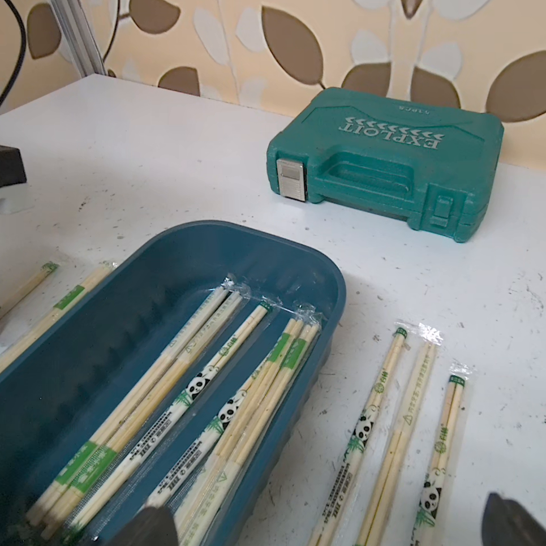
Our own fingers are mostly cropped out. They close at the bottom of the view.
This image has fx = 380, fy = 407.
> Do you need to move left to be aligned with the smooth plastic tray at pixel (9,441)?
yes
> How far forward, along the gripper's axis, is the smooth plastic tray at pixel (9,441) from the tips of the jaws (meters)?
approximately 0.112 meters
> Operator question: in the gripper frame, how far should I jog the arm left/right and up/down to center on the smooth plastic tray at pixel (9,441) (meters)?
left: 0.193 meters, down: 0.082 meters
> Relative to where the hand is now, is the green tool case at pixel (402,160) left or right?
right
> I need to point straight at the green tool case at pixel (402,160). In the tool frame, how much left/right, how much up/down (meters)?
right: 0.085 meters, up: 0.043 meters
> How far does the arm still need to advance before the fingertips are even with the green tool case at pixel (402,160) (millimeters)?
approximately 376 millimeters
